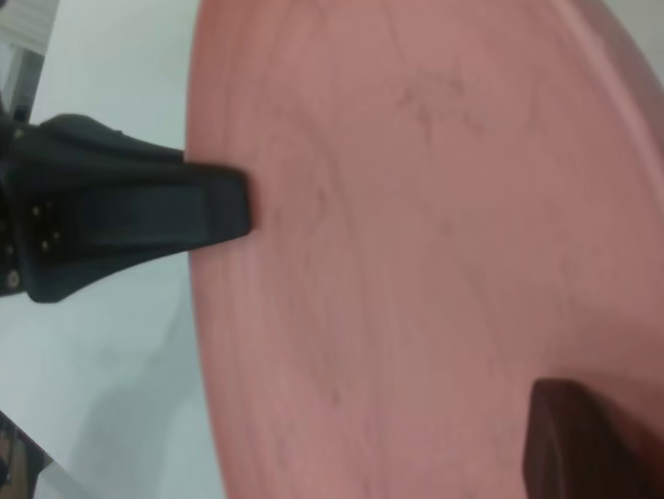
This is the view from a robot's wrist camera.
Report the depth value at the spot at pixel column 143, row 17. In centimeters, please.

~61.2 cm

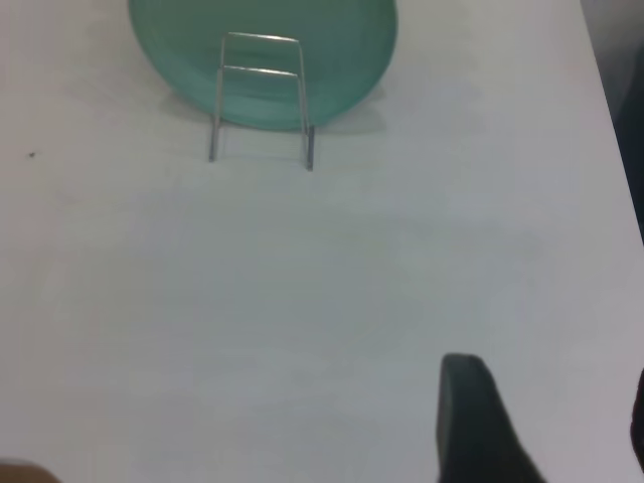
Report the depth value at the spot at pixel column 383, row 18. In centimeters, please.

~51.9 cm

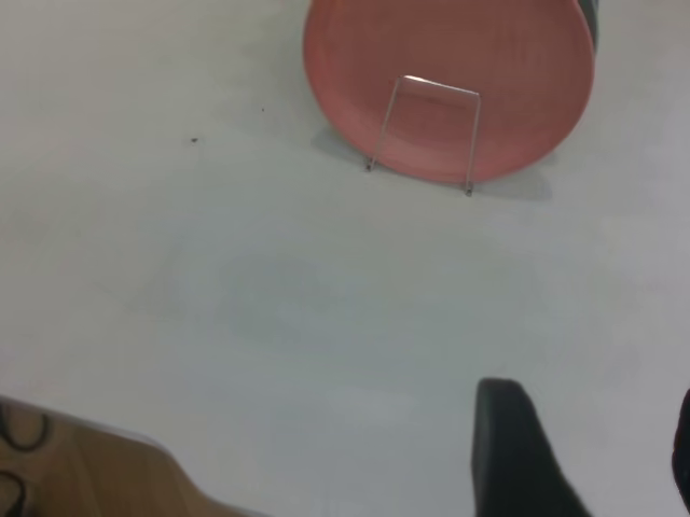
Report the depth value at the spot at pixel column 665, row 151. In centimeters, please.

~57.0 cm

